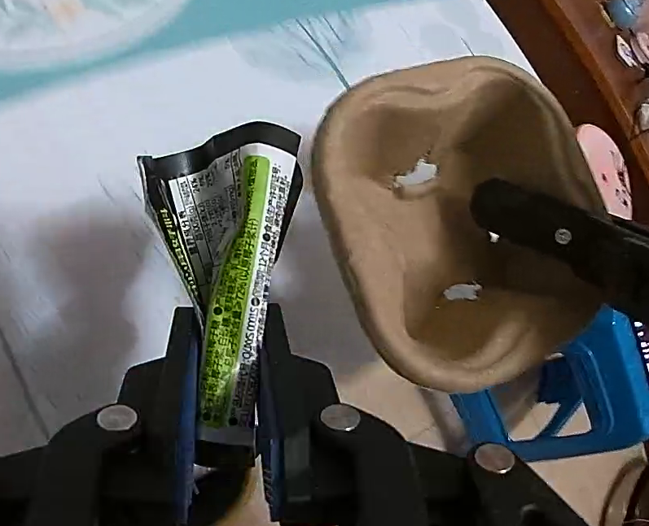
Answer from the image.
Give the depth of pixel (571, 291) relative to the camera.

16.1 cm.

Out of pixel (284, 145) and pixel (317, 419), which is closer in?

Pixel (317, 419).

Please report the distance between the lens and pixel (37, 55).

20.0 cm.

